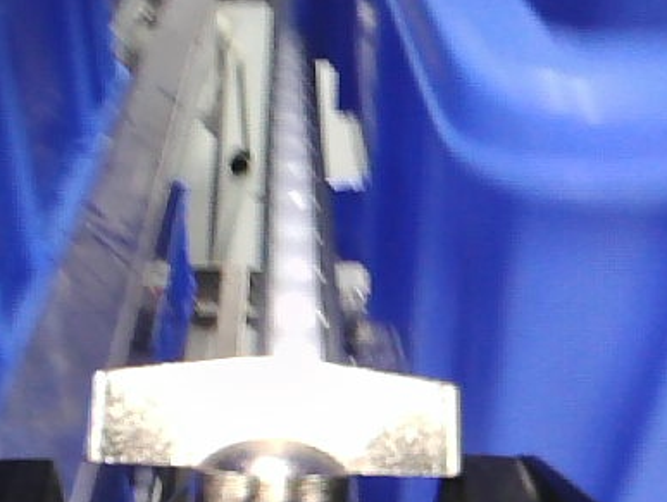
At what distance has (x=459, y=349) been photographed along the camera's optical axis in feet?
0.63

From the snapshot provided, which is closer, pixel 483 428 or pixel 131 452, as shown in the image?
pixel 131 452

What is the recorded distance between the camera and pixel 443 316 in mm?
200

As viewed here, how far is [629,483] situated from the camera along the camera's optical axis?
7.30 inches

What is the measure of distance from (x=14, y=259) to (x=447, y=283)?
0.18m

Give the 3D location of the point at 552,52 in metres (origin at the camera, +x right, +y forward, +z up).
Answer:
(0.036, 0.148, 0.033)

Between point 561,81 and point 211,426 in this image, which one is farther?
point 561,81

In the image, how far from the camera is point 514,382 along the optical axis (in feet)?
0.57

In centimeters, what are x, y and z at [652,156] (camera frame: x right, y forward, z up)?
(4.9, 14.0, 1.5)

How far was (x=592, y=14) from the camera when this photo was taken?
571 mm

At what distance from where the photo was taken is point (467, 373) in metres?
0.19

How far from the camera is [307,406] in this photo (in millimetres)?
99

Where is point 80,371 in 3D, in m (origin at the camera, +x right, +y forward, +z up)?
(-0.094, 0.308, -0.045)

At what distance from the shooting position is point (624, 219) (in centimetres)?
15.0

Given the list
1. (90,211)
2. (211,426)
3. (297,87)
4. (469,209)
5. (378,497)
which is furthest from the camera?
(297,87)

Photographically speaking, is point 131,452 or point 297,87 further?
point 297,87

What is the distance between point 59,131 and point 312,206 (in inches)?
5.40

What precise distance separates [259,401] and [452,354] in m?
0.10

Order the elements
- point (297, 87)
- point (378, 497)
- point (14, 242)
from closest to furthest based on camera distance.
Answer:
1. point (378, 497)
2. point (14, 242)
3. point (297, 87)

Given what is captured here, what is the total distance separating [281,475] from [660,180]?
82 mm

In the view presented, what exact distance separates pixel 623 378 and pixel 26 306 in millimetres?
232

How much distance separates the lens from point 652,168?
0.14 meters

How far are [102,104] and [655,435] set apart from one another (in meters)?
0.36
